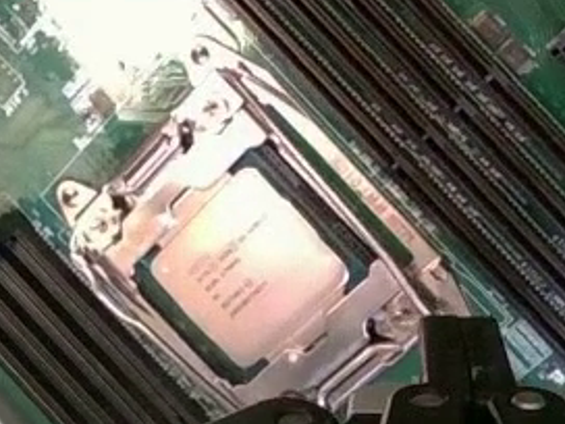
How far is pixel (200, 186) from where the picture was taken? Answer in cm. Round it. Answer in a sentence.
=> The picture puts pixel (200, 186) at a depth of 21 cm.
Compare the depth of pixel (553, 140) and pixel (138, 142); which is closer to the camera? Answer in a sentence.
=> From the camera's viewpoint, the closer of pixel (553, 140) and pixel (138, 142) is pixel (553, 140).
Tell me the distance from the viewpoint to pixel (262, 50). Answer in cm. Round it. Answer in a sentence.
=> Pixel (262, 50) has a depth from the camera of 20 cm.
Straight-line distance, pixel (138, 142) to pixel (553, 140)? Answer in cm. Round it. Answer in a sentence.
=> The distance separating pixel (138, 142) and pixel (553, 140) is roughly 11 cm.
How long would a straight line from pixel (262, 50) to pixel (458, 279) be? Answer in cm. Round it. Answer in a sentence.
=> From pixel (262, 50) to pixel (458, 279) it is 7 cm.
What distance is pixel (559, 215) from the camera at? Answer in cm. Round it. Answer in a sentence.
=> Looking through the camera, pixel (559, 215) is about 18 cm away.
